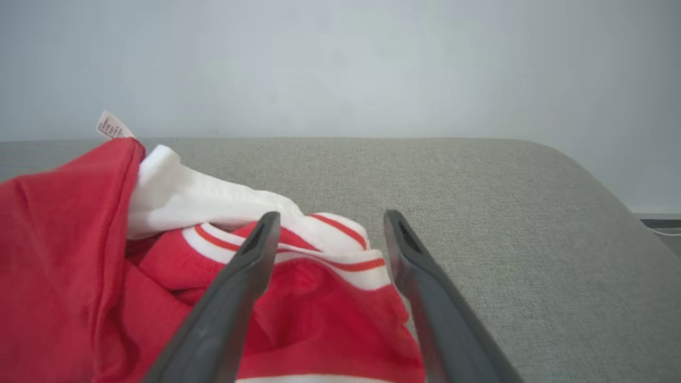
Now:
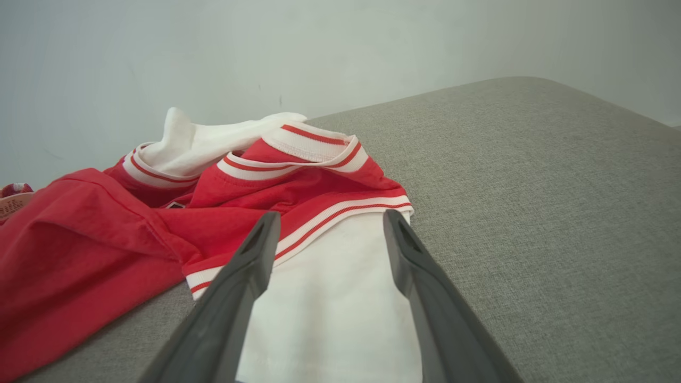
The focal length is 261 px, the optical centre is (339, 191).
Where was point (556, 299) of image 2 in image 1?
out of view
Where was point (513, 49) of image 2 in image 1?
[542, 105]
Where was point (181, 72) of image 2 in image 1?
[155, 34]
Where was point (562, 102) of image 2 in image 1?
[590, 214]
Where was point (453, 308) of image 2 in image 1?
on the gripper
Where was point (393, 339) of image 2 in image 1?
out of view
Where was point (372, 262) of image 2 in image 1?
out of view
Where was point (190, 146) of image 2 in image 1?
moved
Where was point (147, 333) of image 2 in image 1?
out of view
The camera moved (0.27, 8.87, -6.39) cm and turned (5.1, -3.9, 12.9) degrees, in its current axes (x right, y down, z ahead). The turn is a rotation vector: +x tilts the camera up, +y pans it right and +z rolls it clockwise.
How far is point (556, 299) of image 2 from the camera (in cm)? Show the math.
Match in image 1: out of view, so can't triangulate
Depth ≈ 12.8 cm
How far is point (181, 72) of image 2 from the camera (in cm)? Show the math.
Match in image 1: (155, 34)
Lens distortion: small
With the camera's turn undone = (155, 34) rotated by (-5.1, 3.9, -12.9) degrees = (162, 109)
Shift in y = 109 − 72 = 37 px
Pixels from centre = 109 − 191 = -82 px
Depth = (focal length × move down − pixels from centre × move ahead) / shift = (261 × 8.87 − (-82) × (-6.39)) / 37 = (2315.07 − 523.98) / 37 = 1791.09 / 37 = 48.4 cm
